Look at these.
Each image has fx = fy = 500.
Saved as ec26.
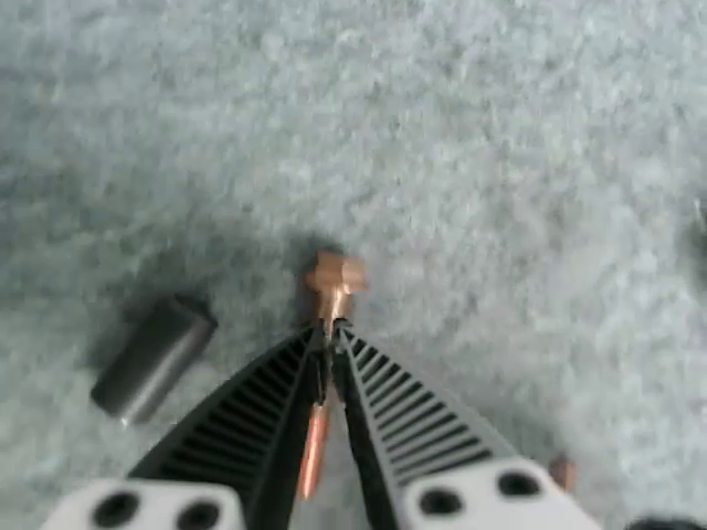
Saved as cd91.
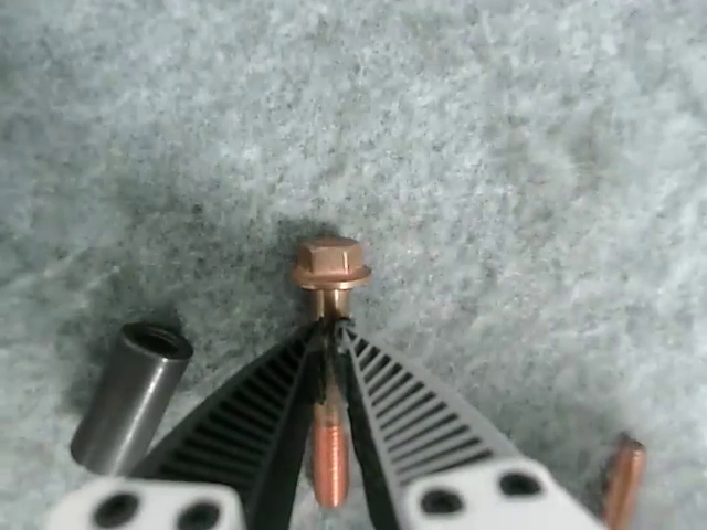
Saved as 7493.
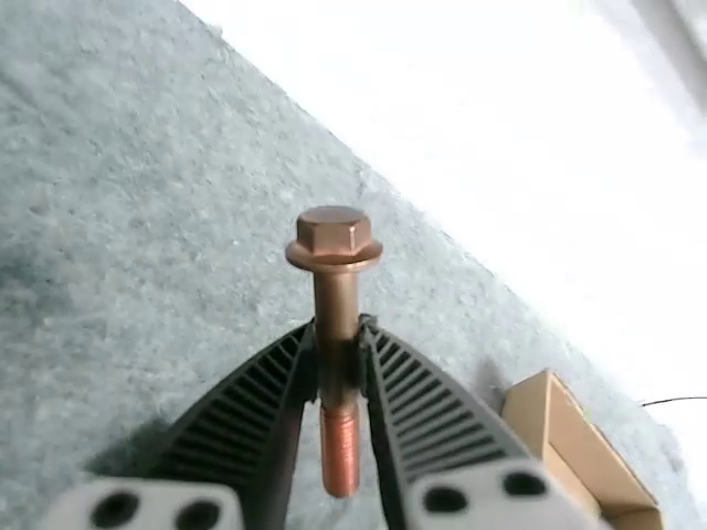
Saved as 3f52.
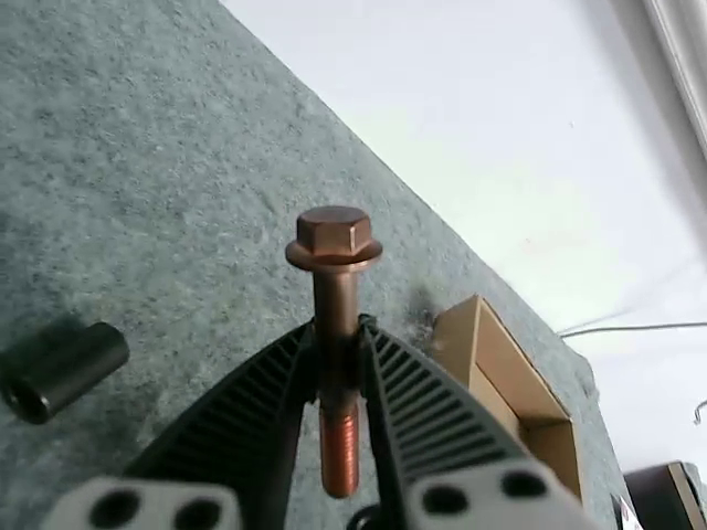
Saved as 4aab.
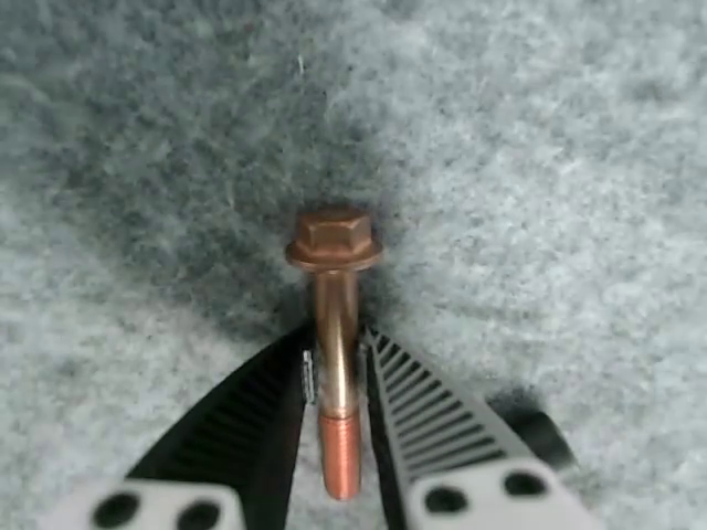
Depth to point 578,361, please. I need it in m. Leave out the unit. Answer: 0.113
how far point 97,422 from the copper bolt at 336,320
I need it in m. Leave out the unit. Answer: 0.061
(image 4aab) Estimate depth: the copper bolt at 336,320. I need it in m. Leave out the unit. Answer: 0.103
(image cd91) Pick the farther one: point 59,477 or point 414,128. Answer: point 59,477
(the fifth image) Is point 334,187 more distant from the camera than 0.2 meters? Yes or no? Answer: No
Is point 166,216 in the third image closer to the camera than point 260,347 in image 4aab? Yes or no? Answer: No
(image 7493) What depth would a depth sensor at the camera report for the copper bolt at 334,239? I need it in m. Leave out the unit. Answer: 0.100
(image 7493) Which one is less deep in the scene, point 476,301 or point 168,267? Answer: point 168,267
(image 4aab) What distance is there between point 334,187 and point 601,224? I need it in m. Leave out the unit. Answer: 0.055
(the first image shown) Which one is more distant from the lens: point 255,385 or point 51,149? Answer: point 51,149
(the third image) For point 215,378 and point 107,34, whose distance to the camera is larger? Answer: point 107,34
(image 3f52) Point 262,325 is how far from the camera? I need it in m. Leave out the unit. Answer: 0.241
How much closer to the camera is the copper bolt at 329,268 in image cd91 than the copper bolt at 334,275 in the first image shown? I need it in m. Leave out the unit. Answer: 0.030
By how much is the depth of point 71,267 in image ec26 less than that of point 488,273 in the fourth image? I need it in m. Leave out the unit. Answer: 0.432
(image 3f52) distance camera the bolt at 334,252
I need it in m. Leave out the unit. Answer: 0.099
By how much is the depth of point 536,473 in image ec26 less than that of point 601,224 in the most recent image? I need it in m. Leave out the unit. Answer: 0.028
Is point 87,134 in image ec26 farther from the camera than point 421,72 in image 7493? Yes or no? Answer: No
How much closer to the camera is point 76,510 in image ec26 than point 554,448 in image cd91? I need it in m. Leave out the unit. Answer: 0.062
